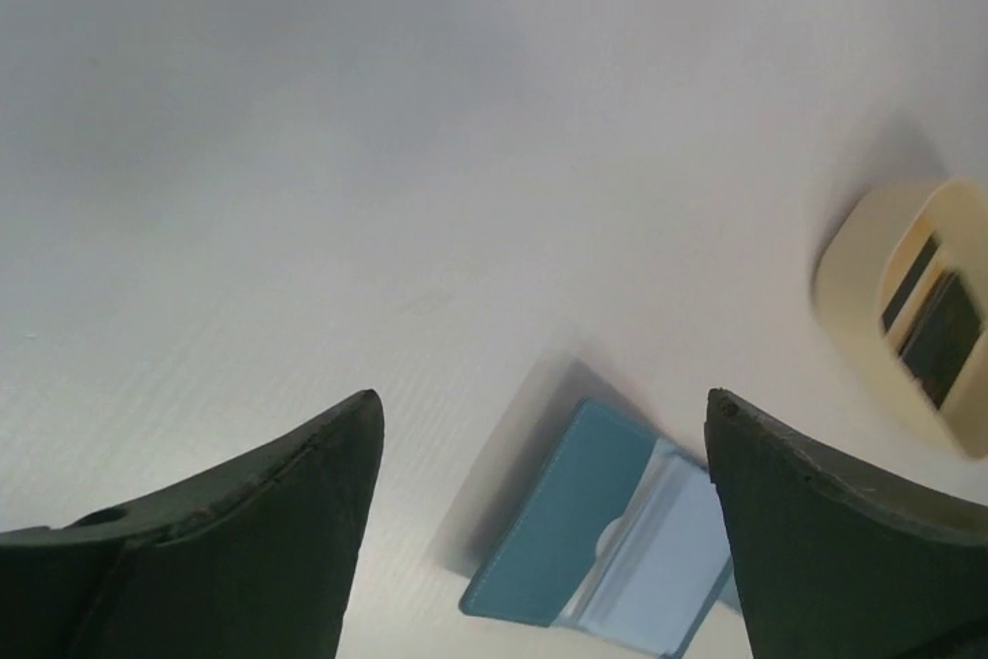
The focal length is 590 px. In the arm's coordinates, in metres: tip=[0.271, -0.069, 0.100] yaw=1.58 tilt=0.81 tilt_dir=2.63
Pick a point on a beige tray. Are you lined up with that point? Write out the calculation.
Beige tray: at (907, 209)
Where the gripper would land, going straight down: (433, 334)
Gap right in the image ≈ 0.238 m
Gap up in the image ≈ 0.048 m
Image right, in the arm's axes = (cos(yaw), sin(yaw)) = (cos(1.58), sin(1.58)) = (-0.009, 1.000)
Image up, in the arm's axes = (-sin(yaw), cos(yaw)) = (-1.000, -0.009)
Move = gap right · image right + gap up · image up = 0.238 · (-0.009, 1.000) + 0.048 · (-1.000, -0.009) = (-0.050, 0.238) m
Target = tip + move = (0.271, -0.069) + (-0.050, 0.238) = (0.221, 0.169) m
Distance to move = √((-0.050)² + 0.238²) = 0.243 m
Lined up (within 0.02 m)? 0.243 ≥ 0.02, so no
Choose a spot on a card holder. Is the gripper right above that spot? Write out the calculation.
Card holder: at (608, 566)
Where the gripper would land, going straight down: (433, 334)
Gap right in the image ≈ 0.079 m
Gap up in the image ≈ -0.122 m
Image right, in the arm's axes = (cos(yaw), sin(yaw)) = (cos(1.58), sin(1.58)) = (-0.009, 1.000)
Image up, in the arm's axes = (-sin(yaw), cos(yaw)) = (-1.000, -0.009)
Move = gap right · image right + gap up · image up = 0.079 · (-0.009, 1.000) + (-0.122) · (-1.000, -0.009) = (0.121, 0.080) m
Target = tip + move = (0.271, -0.069) + (0.121, 0.080) = (0.392, 0.011) m
Distance to move = √(0.121² + 0.080²) = 0.145 m
Lined up (within 0.02 m)? 0.145 ≥ 0.02, so no
